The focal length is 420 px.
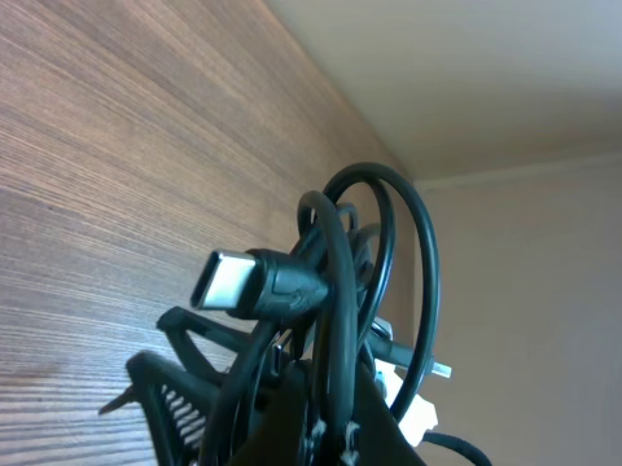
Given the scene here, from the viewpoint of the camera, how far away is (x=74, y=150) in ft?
1.147

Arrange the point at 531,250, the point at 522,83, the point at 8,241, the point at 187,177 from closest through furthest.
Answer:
the point at 8,241, the point at 187,177, the point at 522,83, the point at 531,250

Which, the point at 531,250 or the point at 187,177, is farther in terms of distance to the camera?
the point at 531,250

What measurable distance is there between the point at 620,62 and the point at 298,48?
0.515m

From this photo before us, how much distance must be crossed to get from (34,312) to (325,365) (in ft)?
1.012

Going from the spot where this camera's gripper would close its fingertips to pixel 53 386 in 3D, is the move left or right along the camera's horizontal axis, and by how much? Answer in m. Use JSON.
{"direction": "left", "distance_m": 0.195}

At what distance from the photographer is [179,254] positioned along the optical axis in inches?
16.89

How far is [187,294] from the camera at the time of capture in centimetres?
43.2

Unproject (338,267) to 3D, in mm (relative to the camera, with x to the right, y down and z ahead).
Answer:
(6, 8, 95)

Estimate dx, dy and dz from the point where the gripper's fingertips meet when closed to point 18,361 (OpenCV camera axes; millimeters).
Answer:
(-208, 57, 207)

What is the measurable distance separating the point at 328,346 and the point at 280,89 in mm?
573

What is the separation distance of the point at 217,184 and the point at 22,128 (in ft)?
0.646

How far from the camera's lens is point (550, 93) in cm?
72.7

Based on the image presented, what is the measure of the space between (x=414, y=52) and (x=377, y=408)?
0.700 m

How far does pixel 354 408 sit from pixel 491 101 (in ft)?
2.671

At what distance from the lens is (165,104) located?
0.431 metres

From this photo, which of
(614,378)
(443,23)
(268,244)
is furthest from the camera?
(614,378)

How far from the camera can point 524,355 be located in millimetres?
850

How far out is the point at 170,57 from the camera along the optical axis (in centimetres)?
44.3

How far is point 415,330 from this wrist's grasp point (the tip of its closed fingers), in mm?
943

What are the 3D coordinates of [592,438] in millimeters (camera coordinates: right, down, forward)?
(527, 384, 750)

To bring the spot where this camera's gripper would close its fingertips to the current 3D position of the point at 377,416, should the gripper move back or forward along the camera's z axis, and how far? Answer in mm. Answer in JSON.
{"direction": "back", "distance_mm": 26}

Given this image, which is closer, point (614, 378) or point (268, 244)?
point (268, 244)

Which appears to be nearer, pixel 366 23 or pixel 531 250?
pixel 366 23

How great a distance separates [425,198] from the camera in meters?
1.075

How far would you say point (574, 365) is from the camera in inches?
31.45

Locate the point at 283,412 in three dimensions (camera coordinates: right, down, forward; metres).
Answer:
(-0.005, 0.030, 0.070)
